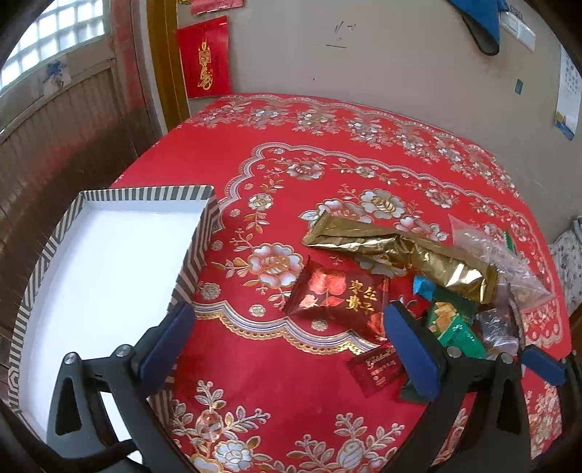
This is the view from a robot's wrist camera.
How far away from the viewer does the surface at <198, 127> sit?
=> 376 mm
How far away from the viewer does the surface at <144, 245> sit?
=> 198 mm
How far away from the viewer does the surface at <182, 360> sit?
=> 139 mm
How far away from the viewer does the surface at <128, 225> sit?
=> 213 mm
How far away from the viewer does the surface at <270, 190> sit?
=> 255 mm
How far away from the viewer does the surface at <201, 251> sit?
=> 182 mm
